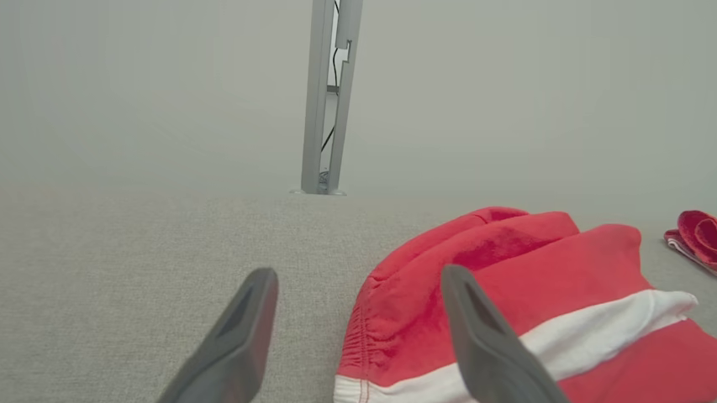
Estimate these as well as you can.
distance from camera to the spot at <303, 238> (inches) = 13.8
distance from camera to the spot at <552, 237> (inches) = 10.0
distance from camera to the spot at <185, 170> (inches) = 28.6
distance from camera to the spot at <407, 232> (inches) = 15.3
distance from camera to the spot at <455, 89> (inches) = 29.1
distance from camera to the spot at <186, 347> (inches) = 8.8
